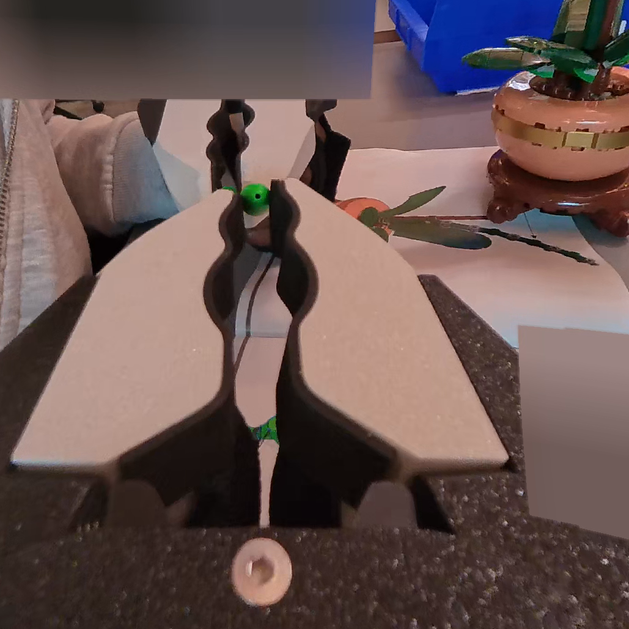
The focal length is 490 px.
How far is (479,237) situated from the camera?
11.33 inches

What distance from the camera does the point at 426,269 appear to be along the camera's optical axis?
0.263 m

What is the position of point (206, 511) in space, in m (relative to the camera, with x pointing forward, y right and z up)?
(0.187, -0.039, -0.068)

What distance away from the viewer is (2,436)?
6.6 centimetres

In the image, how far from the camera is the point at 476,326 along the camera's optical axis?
0.289 ft

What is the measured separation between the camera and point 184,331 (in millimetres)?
82

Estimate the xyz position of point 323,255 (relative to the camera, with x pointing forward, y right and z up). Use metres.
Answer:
(0.099, 0.002, 0.013)

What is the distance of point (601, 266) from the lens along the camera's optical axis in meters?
0.245

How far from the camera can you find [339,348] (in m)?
0.082

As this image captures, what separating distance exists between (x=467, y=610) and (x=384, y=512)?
0.012 m

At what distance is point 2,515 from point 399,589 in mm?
45

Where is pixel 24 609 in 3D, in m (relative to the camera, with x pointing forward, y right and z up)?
(0.049, -0.028, -0.027)

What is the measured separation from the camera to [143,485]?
0.205 feet

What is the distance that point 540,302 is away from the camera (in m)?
0.239
